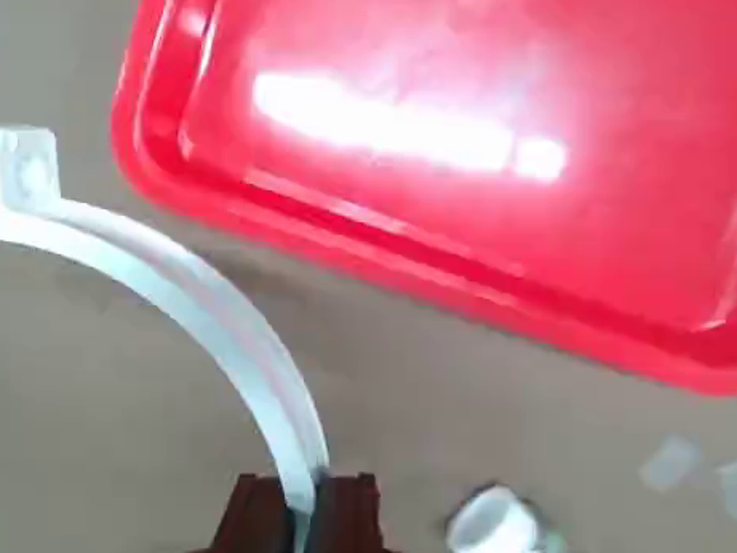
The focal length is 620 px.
Need depth of the point at (699, 427) from the camera. (Unit: mm) A rough figure will do.
Answer: 323 mm
Any idea how far the point at (699, 427) is from the larger clamp at pixel (175, 298) (mm)? A rough figure will do.
Answer: 297 mm
How distant is the point at (45, 87) from the point at (721, 331) (mm)? A rough figure will do.
Answer: 351 mm
From the camera's point of view, which is nearer: the larger clamp at pixel (175, 298) or the point at (649, 146)?
Answer: the larger clamp at pixel (175, 298)
Give me the range from the camera to the point at (454, 232). (Unit: mm) A rough figure will do.
Answer: 307 mm
What distance is the point at (45, 87) from the camera at (mm)? A rough figure will do.
Answer: 296 mm
i need the depth for the point at (117, 400)
(Unit: mm) A rough figure will do.
Answer: 315 mm
How far is the point at (117, 400) away from the point at (649, 146) (mm)? A rough figure will do.
Answer: 295 mm
